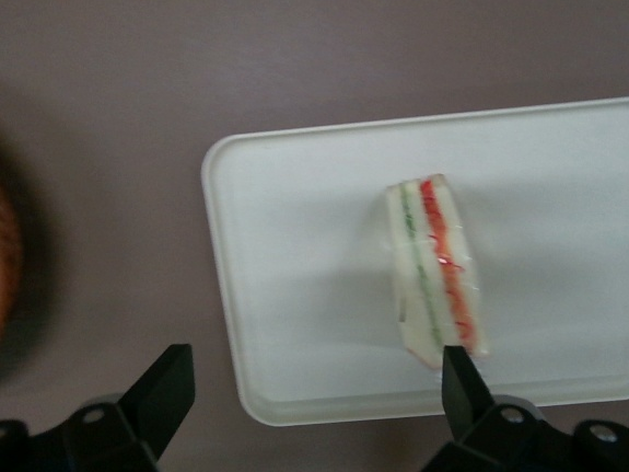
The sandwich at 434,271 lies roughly 157 millimeters from the fingertips.
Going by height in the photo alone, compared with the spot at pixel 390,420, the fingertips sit higher.
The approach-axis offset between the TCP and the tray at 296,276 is 204 millimeters.
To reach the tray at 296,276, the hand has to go left.
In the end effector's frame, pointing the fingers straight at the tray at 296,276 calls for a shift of 35 millimeters left and 35 millimeters down.
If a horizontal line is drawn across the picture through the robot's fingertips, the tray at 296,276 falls above it.
